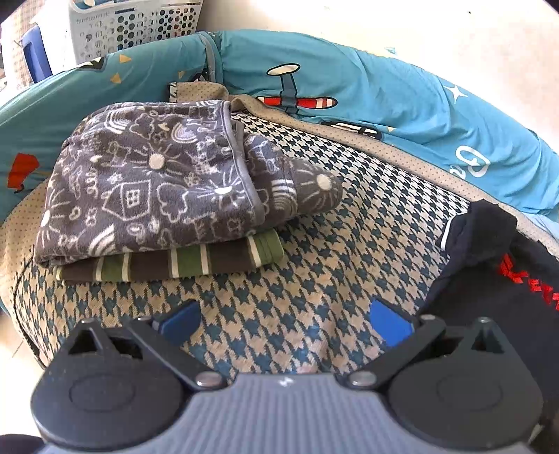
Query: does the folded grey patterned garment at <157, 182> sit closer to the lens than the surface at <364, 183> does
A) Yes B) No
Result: A
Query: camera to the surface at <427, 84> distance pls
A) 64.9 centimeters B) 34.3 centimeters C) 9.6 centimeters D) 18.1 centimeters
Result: B
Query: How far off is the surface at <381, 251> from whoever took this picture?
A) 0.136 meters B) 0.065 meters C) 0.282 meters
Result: C
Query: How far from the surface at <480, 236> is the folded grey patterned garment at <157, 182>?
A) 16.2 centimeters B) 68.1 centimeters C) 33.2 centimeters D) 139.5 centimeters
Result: C
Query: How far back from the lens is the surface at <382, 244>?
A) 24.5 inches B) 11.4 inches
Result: B
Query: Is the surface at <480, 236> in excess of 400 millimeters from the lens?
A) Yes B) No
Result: B
